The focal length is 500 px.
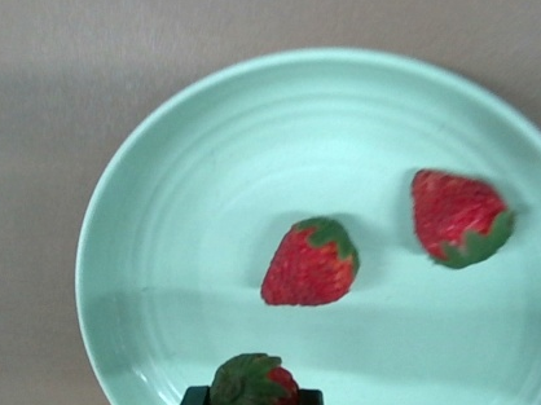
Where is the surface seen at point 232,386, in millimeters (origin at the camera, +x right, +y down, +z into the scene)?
(-11, 53, 141)

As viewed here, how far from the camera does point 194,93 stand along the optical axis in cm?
17.1

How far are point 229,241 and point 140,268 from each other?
4.0 cm

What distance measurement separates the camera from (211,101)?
0.18 metres

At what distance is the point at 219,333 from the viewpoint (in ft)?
0.71

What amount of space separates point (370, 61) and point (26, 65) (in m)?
0.14

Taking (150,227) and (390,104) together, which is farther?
(150,227)

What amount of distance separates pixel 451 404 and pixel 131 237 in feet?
0.49

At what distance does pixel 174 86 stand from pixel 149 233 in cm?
5.9

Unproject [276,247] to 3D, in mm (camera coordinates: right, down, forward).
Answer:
(2, 18, 202)

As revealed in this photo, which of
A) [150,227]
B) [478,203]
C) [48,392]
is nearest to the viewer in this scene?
[478,203]

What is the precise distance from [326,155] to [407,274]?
0.183 feet

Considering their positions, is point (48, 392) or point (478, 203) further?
point (48, 392)

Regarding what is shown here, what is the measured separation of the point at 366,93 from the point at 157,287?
0.12 metres

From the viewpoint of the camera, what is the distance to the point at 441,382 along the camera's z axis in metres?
0.20

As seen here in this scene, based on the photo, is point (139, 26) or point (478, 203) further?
point (139, 26)

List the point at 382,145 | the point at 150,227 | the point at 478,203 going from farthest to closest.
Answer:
1. the point at 150,227
2. the point at 382,145
3. the point at 478,203

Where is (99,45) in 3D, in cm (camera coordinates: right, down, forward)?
(-6.7, -6.1, 20.3)

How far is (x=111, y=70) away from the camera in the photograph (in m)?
0.20

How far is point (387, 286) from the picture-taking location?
0.640 feet

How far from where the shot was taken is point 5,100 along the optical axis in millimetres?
218

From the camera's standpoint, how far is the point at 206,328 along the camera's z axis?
0.22 meters

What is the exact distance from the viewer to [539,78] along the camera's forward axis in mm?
170
